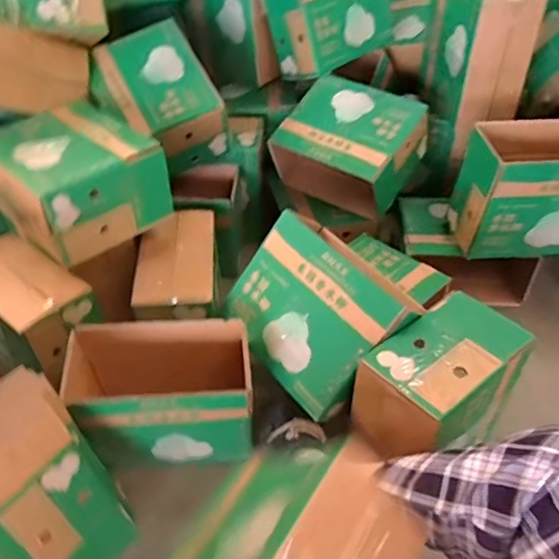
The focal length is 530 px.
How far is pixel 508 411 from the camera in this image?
1.11 meters

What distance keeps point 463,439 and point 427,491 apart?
21.0 centimetres

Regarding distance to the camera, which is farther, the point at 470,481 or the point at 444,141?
the point at 444,141

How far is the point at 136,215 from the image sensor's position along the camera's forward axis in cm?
90.1

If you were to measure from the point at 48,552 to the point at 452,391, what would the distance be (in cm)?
56.5

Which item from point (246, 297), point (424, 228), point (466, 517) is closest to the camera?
point (466, 517)

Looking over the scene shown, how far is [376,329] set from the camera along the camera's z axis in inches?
29.51

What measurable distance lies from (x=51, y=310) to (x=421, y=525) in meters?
0.63

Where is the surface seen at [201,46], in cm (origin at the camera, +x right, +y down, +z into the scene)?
(-19.3, -56.5, 135.2)

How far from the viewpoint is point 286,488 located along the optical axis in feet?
1.71

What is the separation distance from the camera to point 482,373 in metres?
0.70

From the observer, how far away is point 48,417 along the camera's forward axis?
25.92 inches

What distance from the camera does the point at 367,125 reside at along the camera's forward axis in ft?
3.73

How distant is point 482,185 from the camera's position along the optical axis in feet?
3.40

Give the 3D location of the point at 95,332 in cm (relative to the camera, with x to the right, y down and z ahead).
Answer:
(-28.2, 8.3, 79.8)

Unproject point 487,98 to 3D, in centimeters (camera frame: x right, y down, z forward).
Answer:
(43.5, -37.5, 116.2)

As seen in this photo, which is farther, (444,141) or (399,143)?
(444,141)

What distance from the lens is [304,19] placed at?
3.905 feet

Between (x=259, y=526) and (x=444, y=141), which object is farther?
(x=444, y=141)

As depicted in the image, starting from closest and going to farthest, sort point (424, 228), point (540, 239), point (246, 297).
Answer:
1. point (246, 297)
2. point (540, 239)
3. point (424, 228)

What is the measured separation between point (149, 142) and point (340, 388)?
1.652 feet

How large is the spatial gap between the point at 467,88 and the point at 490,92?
0.05 m

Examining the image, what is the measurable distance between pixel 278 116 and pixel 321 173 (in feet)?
0.66
